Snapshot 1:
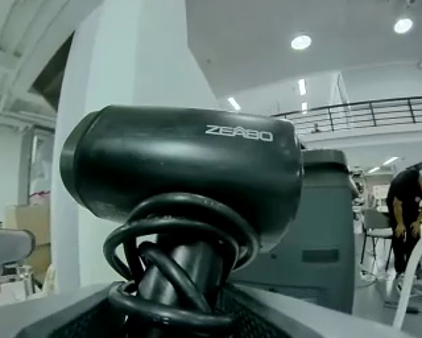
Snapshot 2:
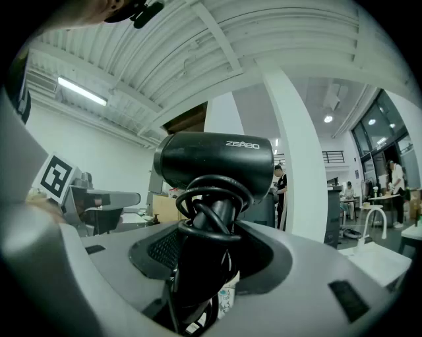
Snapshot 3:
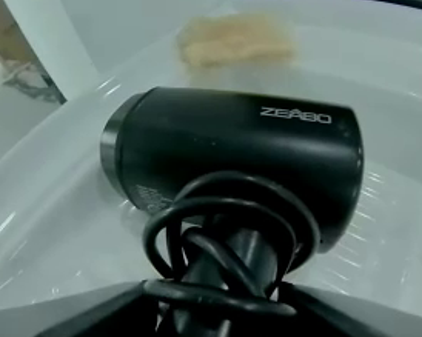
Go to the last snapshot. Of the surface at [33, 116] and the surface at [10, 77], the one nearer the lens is the surface at [10, 77].
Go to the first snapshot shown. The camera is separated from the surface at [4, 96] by one hundred sixty-one centimetres.
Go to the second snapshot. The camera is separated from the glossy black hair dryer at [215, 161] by nine centimetres.
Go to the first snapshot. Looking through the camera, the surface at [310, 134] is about five hundred twenty-five centimetres away.
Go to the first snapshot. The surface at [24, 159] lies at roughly one hundred forty-nine centimetres from the camera.
